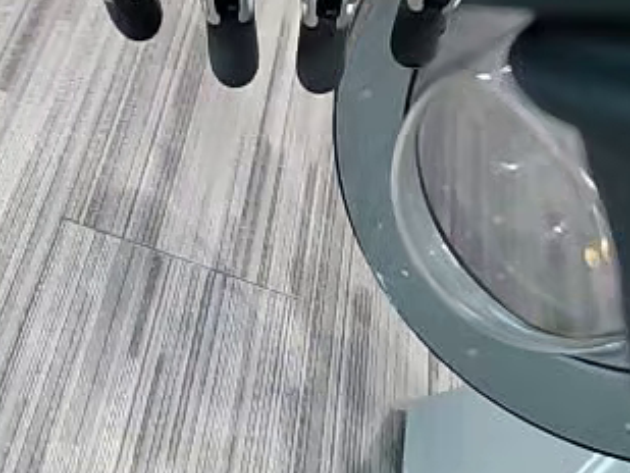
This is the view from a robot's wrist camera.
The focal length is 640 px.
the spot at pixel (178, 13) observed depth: 80 centimeters
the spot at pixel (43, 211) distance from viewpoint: 62 centimeters
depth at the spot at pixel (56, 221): 63 centimeters
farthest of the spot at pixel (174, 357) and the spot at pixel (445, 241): The spot at pixel (174, 357)
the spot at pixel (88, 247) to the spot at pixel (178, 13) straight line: 34 centimeters
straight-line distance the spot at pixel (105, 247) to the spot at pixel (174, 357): 13 centimeters
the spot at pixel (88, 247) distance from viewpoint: 63 centimeters
